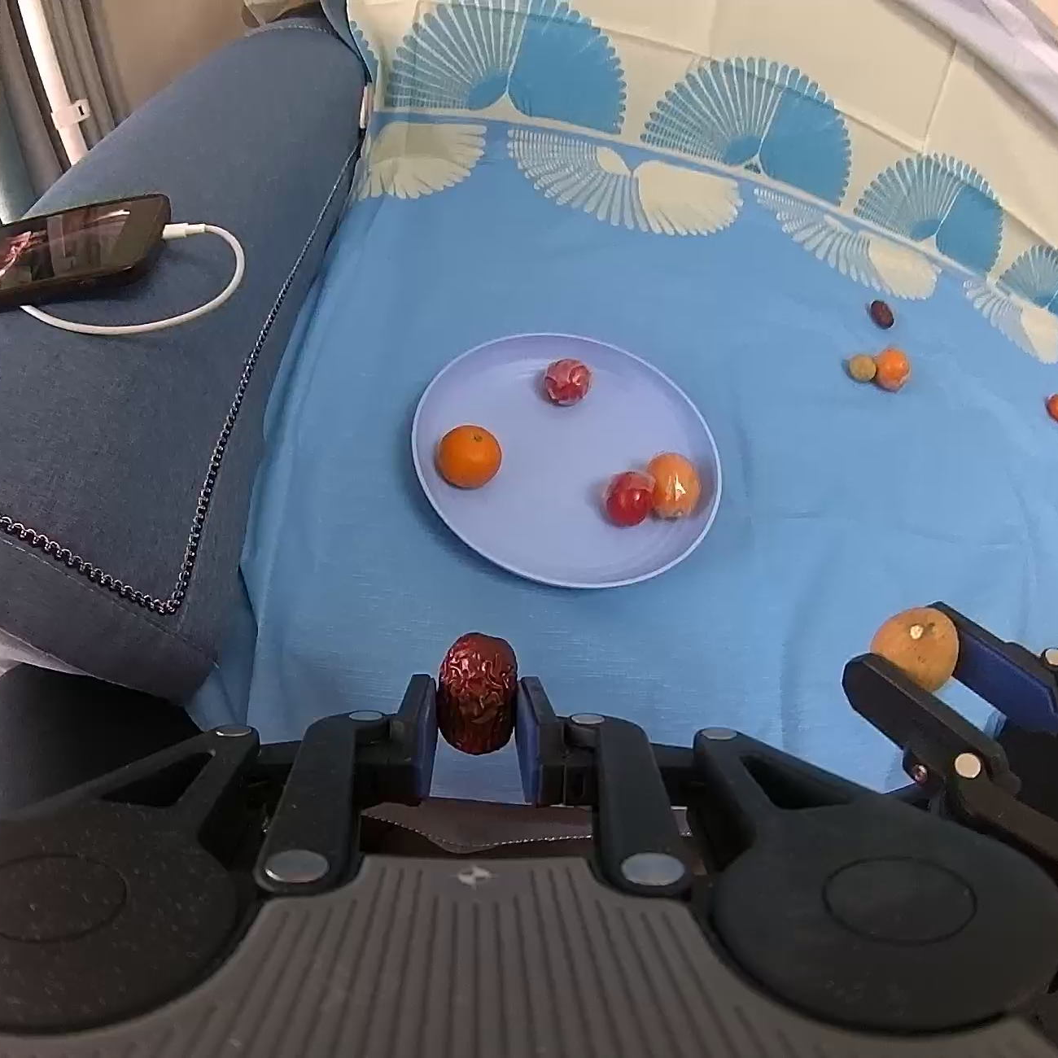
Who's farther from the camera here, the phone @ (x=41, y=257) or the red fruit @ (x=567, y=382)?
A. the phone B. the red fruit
B
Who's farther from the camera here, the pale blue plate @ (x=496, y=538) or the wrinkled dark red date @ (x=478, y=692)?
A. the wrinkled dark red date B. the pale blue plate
B
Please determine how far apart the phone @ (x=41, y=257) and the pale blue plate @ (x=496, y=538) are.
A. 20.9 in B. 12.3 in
B
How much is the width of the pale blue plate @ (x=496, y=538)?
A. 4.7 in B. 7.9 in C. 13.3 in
B
